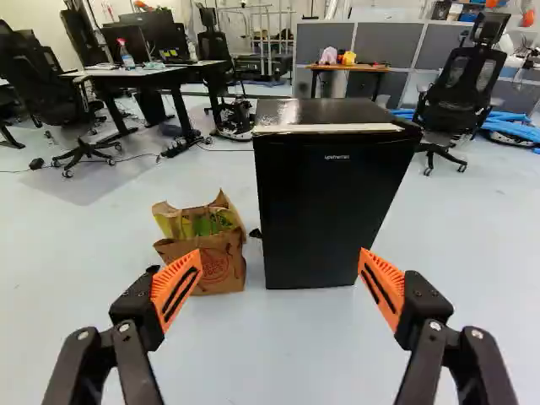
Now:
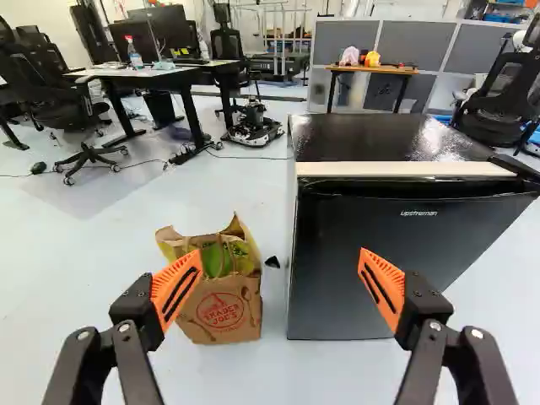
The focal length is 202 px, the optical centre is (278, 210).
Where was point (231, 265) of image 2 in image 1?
[218, 231]
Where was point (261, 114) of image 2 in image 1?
[247, 110]
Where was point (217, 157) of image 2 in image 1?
[206, 150]
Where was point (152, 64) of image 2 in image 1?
[143, 65]
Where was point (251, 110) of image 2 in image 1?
[238, 106]
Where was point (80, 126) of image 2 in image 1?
[76, 123]
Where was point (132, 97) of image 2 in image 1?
[123, 98]
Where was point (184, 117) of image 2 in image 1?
[174, 115]
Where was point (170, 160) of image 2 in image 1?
[162, 154]
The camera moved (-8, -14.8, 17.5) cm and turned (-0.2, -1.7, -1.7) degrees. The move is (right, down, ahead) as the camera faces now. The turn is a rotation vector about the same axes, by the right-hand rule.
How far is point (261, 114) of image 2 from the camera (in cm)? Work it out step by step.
In image 1: (247, 110)
Lens distortion: small
With the camera's turn undone = (247, 110) rotated by (0.2, 1.7, 1.7) degrees = (256, 109)
Shift in x = 256 - 261 = -5 px, too small to triangulate
Depth: about 238.5 cm
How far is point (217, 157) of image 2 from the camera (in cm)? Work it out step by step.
In image 1: (206, 150)
Lens distortion: small
With the camera's turn undone = (206, 150) rotated by (0.2, 1.7, 1.7) degrees = (214, 148)
Shift in y = 148 - 157 = -9 px, too small to triangulate
Depth: about 215.9 cm
